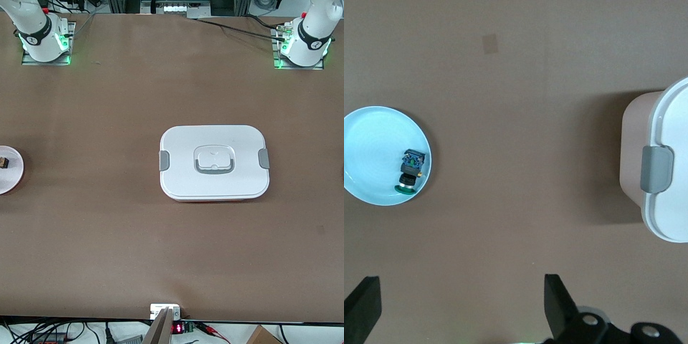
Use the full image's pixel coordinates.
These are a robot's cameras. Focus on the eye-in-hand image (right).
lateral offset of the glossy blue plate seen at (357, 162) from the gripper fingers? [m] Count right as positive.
-0.223

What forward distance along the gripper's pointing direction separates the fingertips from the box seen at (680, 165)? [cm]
20.9

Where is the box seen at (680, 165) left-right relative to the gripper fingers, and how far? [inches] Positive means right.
+10.8

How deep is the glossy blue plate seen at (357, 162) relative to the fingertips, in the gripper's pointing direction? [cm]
36.2

